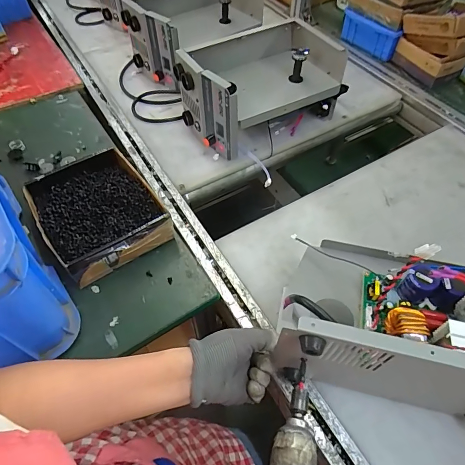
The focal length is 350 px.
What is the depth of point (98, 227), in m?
0.54
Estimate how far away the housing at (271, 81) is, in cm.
70.4
